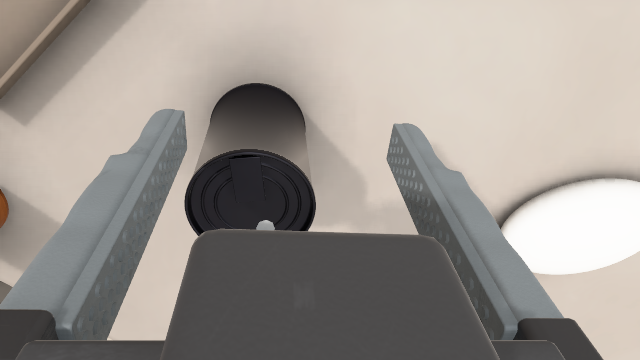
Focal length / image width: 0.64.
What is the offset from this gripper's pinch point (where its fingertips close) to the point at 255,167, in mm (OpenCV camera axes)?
(-17, 12, 20)

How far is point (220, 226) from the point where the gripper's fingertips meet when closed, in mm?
68

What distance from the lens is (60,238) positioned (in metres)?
0.09

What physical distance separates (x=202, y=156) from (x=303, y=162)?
0.05 meters

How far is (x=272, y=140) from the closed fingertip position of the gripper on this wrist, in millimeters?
32

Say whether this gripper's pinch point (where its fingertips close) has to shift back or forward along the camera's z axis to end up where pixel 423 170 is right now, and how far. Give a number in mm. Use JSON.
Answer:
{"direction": "back", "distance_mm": 32}

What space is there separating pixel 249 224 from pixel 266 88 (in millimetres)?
90

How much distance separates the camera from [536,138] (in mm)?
296

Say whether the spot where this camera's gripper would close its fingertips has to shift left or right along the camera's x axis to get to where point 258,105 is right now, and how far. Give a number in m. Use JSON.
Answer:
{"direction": "left", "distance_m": 0.022}

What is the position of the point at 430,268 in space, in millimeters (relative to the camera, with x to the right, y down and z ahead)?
(13, 10, 47)

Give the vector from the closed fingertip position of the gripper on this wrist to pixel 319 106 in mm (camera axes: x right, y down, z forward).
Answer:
(11, -30, 102)

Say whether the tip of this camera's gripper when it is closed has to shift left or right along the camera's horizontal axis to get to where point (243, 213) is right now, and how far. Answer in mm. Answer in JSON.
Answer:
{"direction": "left", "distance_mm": 26}

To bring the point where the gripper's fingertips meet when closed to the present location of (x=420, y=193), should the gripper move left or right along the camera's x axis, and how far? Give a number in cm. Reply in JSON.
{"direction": "right", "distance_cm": 4.4}

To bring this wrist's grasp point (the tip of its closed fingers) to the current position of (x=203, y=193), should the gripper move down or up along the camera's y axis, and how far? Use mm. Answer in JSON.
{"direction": "down", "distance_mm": 24}

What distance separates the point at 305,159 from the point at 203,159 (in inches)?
1.99

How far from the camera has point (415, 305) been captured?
0.04 m

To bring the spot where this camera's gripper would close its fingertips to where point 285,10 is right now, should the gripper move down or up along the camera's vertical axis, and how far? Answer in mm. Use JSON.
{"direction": "up", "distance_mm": 78}

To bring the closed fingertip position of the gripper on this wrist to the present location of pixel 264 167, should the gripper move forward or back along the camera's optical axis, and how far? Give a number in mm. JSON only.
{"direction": "forward", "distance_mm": 23}

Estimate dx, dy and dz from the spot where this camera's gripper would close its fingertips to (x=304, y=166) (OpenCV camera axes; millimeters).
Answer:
(4, 11, 35)

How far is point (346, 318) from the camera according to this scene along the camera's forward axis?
40mm
